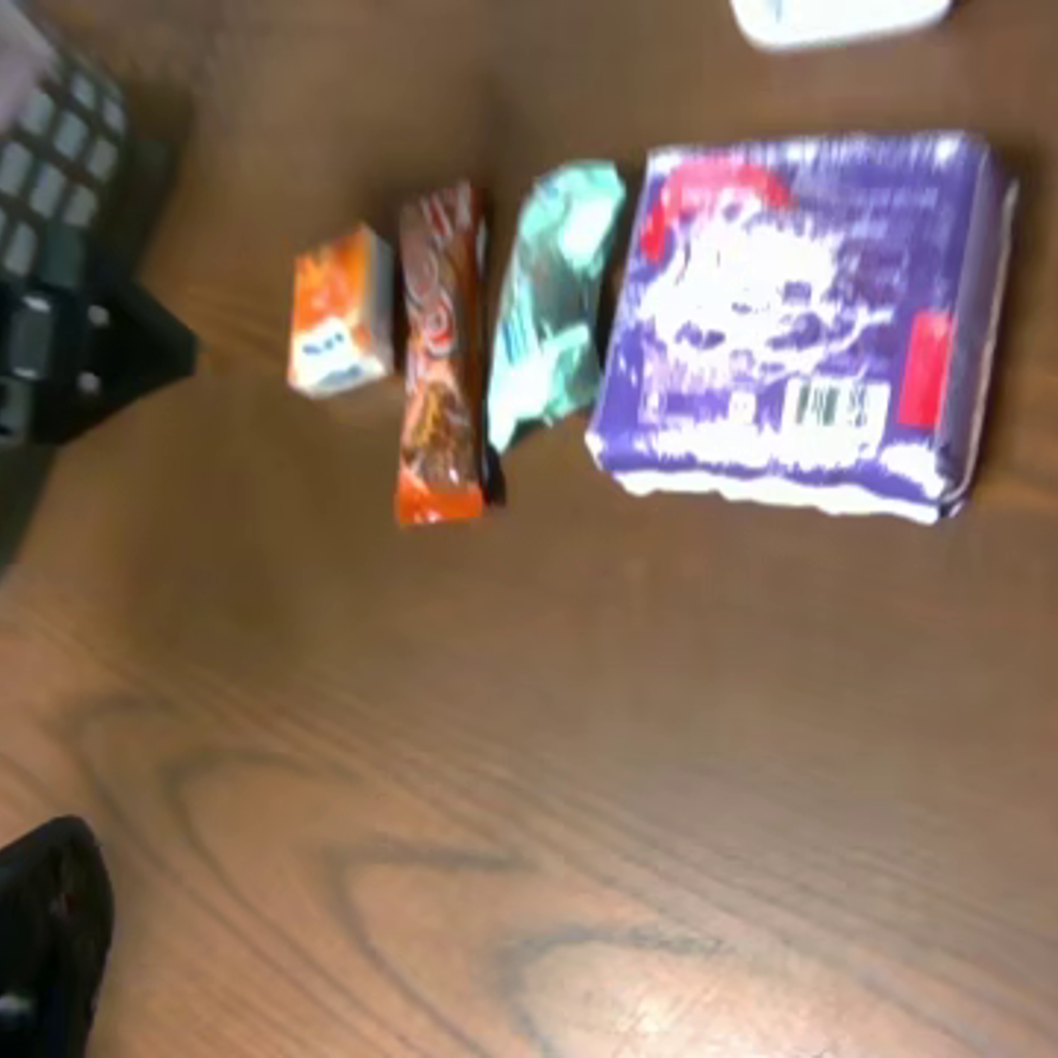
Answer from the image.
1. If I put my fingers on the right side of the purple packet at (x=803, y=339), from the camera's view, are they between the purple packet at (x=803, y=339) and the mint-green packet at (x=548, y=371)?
no
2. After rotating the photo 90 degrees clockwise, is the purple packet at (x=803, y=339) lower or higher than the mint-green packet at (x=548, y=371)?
lower
